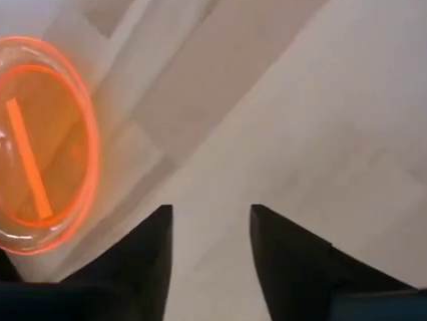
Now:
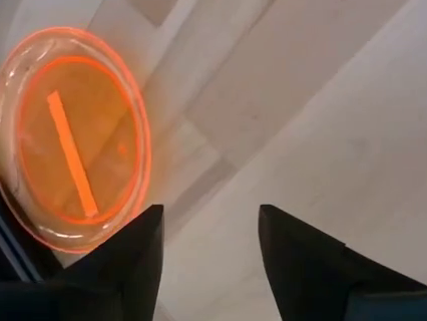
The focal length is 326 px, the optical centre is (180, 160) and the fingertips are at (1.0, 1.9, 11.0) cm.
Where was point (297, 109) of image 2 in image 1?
[228, 110]
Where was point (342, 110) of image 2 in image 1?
[266, 111]
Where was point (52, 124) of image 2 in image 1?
[10, 129]
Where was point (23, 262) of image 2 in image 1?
out of view
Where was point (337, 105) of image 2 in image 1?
[262, 106]
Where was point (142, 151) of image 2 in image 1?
[93, 154]
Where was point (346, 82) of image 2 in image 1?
[270, 84]
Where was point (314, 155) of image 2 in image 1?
[243, 153]
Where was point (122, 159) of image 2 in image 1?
[75, 162]
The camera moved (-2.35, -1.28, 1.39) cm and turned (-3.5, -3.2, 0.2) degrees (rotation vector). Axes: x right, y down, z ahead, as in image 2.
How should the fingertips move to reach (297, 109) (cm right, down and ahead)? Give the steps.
In image 1: (228, 110)
Lens distortion: small
Without the rotation = (228, 110) rotated by (3.5, 3.2, -0.2) degrees = (247, 89)
Parallax in x = 247 - 297 = -50 px
Pixels from centre = 247 - 180 = 67 px
Depth = (focal length · move right - pixels from centre · move ahead) / parallax = (326 · (-2.35) - 67 · 1.39) / (-50) = (-766.1 - 93.13) / (-50) = -859.23 / (-50) = 17.2 cm
Right of the camera = (x - centre x) · depth / focal length = (297 - 180) · 17.2 / 326 = 6.2 cm
Down from the camera = (y - centre y) · depth / focal length = (109 - 160) · 17.2 / 326 = -2.7 cm
From the fingertips = (right, down, depth) - fingertips = (6.2, -2.7, 17.2) - (1.0, 1.9, 11.0) = (5.2, -4.6, 6.2) cm
Between the fingers? no
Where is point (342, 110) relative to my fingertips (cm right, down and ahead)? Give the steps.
In image 1: (266, 111)
Lens distortion: small
Without the rotation = (266, 111) rotated by (3.5, 3.2, -0.2) degrees = (287, 89)
Parallax in x = 287 - 342 = -55 px
Pixels from centre = 287 - 180 = 107 px
Depth = (focal length · move right - pixels from centre · move ahead) / parallax = (326 · (-2.35) - 107 · 1.39) / (-55) = (-766.1 - 148.73) / (-55) = -914.83 / (-55) = 16.6 cm
Right of the camera = (x - centre x) · depth / focal length = (342 - 180) · 16.6 / 326 = 8.2 cm
Down from the camera = (y - centre y) · depth / focal length = (110 - 160) · 16.6 / 326 = -2.5 cm
From the fingertips = (right, down, depth) - fingertips = (8.2, -2.5, 16.6) - (1.0, 1.9, 11.0) = (7.2, -4.4, 5.6) cm
Between the fingers? no
